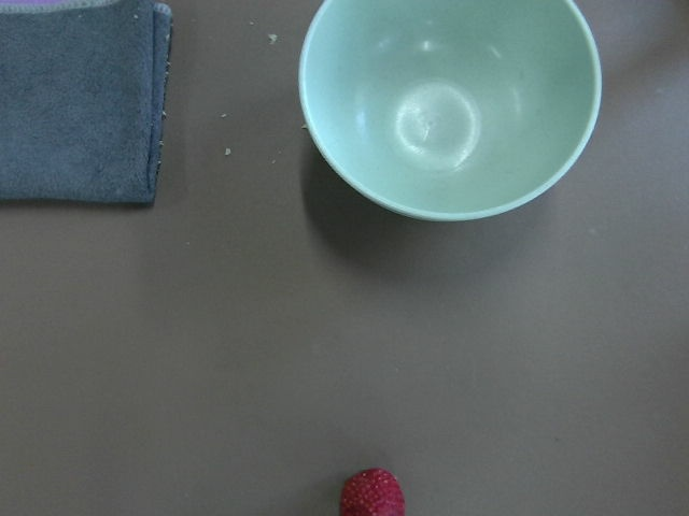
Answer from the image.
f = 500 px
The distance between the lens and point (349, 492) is 23.4 centimetres.
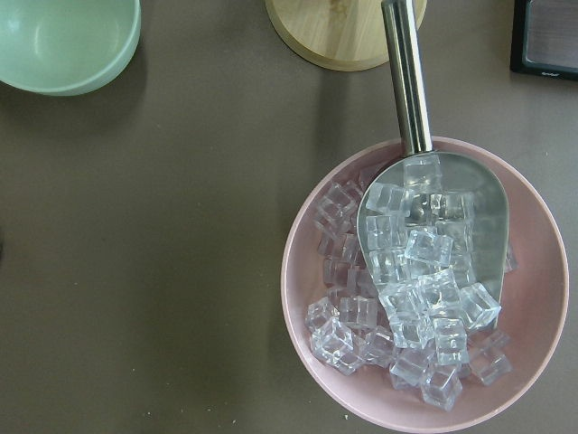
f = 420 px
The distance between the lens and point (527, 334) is 30.7 centimetres.
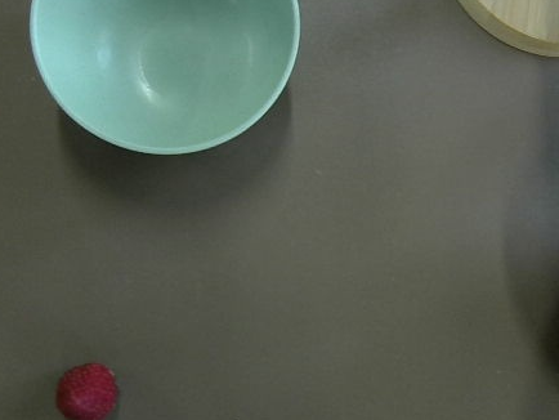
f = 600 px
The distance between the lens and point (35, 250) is 36.0 centimetres.
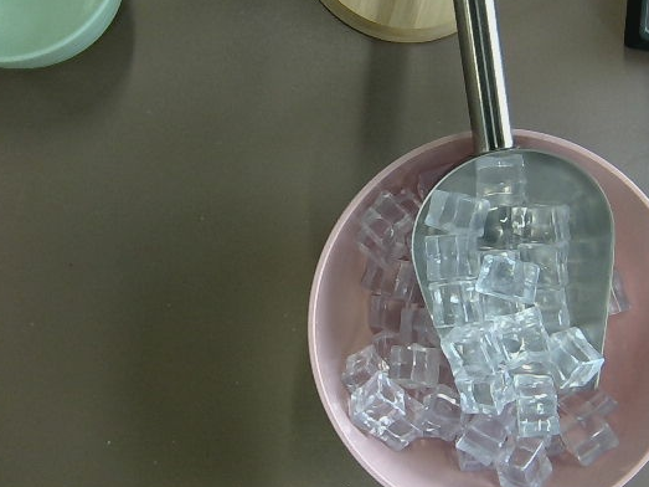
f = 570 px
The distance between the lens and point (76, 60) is 38.1 centimetres.
